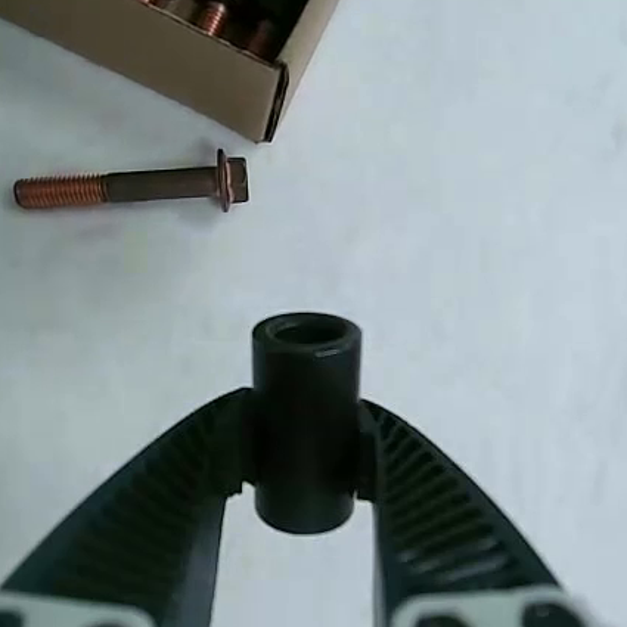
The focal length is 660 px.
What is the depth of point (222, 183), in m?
0.22
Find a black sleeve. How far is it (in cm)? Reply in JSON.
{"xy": [304, 362], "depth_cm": 11.9}
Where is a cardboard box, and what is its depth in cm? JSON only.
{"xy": [158, 56], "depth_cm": 20.8}
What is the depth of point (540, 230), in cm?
25.2
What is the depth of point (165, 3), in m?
0.23
